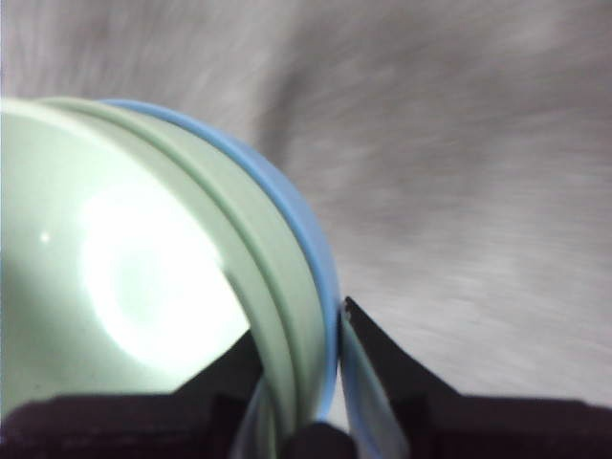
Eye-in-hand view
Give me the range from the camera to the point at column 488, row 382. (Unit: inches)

8.9 inches

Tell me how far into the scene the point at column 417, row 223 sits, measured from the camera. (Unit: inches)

9.1 inches

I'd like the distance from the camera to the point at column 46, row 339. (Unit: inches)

6.1 inches

